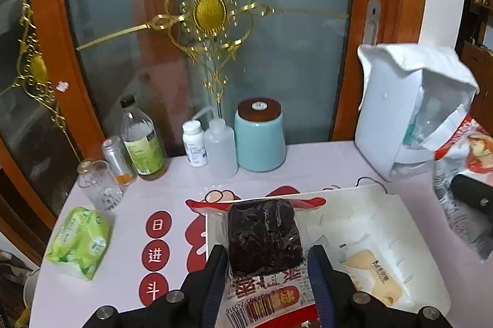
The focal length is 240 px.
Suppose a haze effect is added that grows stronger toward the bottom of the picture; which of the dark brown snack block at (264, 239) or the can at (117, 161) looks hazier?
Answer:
The dark brown snack block.
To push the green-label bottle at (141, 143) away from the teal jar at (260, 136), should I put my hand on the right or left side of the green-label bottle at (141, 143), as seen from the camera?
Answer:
Right.
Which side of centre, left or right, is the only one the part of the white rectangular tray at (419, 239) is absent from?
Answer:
Left.
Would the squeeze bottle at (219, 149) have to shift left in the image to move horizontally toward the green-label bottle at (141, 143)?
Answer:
Yes.
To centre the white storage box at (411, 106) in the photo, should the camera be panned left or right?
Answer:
Right.
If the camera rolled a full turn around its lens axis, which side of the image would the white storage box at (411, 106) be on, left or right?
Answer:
Right.
